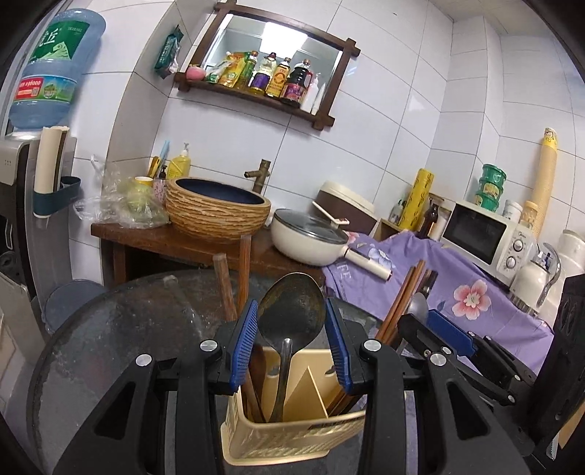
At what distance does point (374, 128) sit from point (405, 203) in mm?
466

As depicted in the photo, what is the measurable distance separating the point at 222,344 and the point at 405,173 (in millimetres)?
1390

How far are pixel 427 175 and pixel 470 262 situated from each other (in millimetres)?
530

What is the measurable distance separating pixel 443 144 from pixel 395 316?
4.495 ft

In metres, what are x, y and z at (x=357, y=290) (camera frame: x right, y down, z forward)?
(0.222, 0.153, 0.735)

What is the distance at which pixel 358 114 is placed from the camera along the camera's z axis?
3.237 feet

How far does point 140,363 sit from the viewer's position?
62 millimetres

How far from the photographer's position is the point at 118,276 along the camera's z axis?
0.585 meters

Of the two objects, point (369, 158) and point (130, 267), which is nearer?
point (130, 267)

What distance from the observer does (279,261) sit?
732mm

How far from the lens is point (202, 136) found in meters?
0.873

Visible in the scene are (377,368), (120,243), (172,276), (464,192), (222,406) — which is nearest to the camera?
(377,368)

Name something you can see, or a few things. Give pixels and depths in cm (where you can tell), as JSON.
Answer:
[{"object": "water dispenser", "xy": [48, 73]}, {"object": "round dark table", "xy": [110, 347]}, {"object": "chopsticks", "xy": [406, 292], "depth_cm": 20.3}, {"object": "lidded white pan", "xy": [311, 238], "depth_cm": 69.1}, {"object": "dark tarnished spoon", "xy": [293, 314], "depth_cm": 13.0}, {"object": "beige utensil holder", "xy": [293, 439], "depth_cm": 12.4}]

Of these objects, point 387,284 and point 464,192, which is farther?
point 464,192

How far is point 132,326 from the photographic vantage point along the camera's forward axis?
0.935ft

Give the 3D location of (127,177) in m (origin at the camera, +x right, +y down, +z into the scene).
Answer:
(-0.545, -0.226, 0.573)

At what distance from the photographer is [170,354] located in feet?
0.898

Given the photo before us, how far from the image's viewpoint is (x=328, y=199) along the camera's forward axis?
930mm
